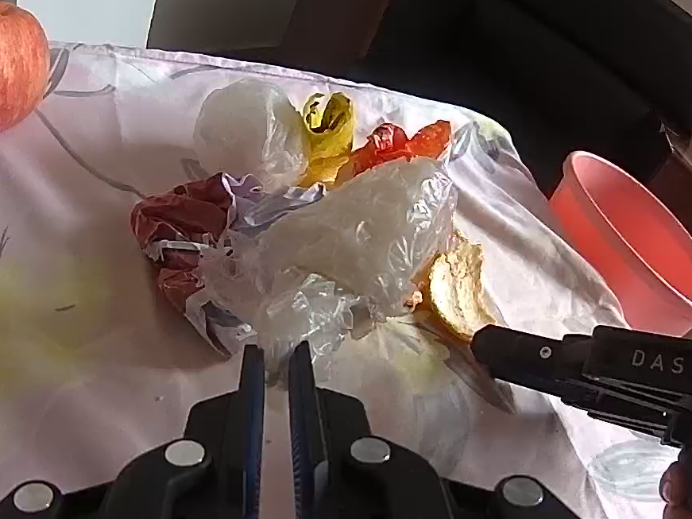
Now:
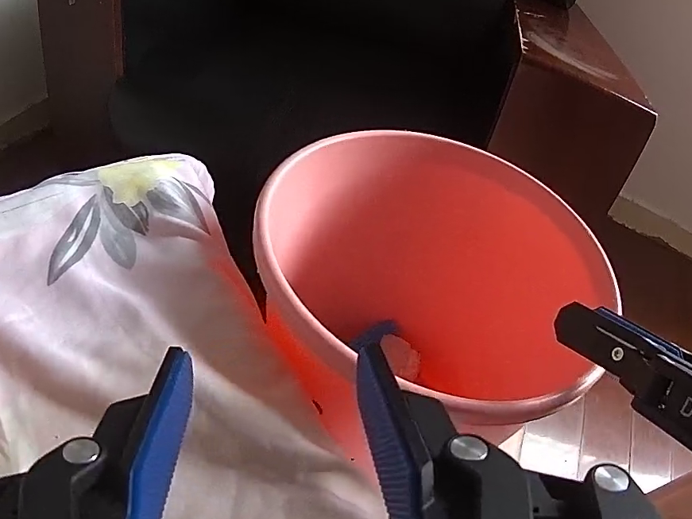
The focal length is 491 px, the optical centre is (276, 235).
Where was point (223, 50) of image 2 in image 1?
[436, 71]
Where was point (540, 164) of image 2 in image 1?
hidden
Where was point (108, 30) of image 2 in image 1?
[370, 17]
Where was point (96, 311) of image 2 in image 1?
[483, 187]
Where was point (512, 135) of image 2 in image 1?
hidden
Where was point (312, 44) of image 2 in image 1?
[497, 94]
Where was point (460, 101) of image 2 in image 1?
hidden
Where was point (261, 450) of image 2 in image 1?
[585, 281]
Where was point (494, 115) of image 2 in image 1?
hidden
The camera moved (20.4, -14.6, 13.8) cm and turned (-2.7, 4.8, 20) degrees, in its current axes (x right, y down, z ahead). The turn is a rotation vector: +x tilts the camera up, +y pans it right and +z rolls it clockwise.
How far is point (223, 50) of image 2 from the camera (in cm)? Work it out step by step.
Same point in image 1: (436, 71)
Lens distortion: too large to triangulate
Estimated depth ≈ 81.8 cm
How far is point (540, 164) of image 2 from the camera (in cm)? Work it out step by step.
Same point in image 1: hidden, so can't triangulate
Estimated depth ≈ 50.6 cm
